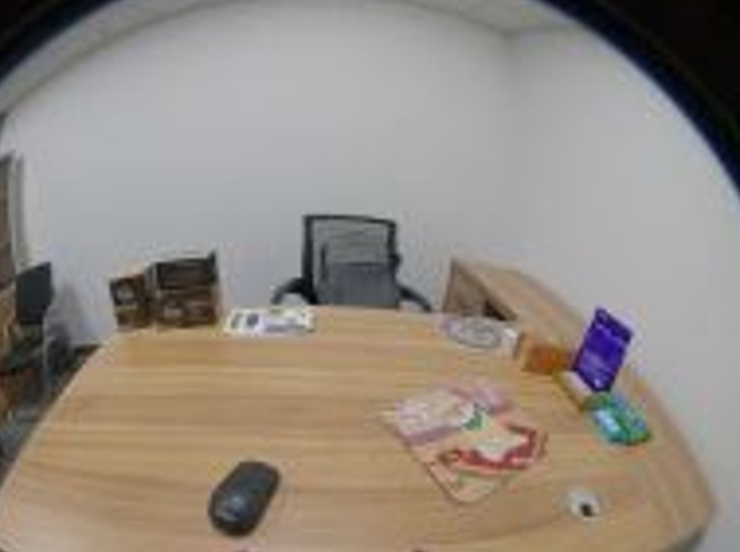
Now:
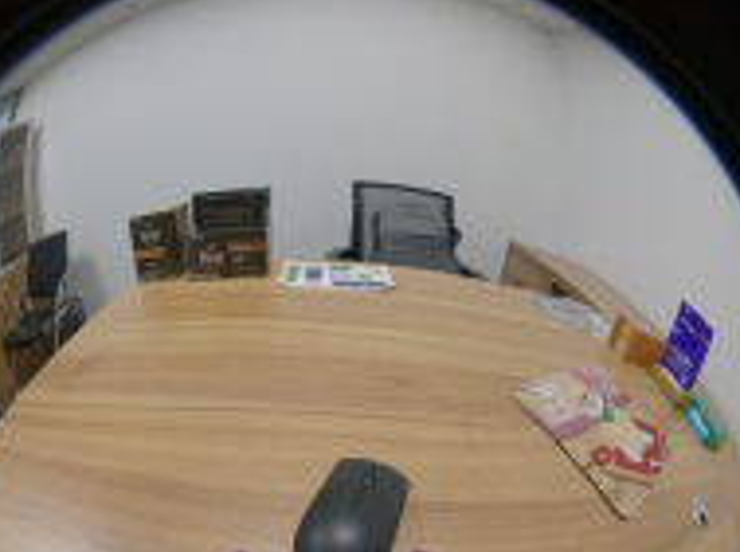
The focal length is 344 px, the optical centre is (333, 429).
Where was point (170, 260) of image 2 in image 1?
[142, 313]
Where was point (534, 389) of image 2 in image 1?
[401, 408]
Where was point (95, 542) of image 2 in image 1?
[104, 513]
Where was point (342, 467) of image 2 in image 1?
[241, 466]
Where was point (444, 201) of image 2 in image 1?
[388, 227]
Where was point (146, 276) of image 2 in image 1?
[125, 325]
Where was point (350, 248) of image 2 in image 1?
[302, 278]
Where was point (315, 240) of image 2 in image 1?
[274, 269]
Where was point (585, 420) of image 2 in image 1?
[443, 429]
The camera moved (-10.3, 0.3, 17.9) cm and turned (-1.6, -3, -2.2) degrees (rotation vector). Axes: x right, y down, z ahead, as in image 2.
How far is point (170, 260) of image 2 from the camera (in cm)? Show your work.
Match in image 1: (142, 313)
Lens distortion: too large to triangulate
Depth by eye ≈ 54.0 cm
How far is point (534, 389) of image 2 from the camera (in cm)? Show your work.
Match in image 1: (401, 408)
Lens distortion: too large to triangulate
Depth by eye ≈ 36.7 cm
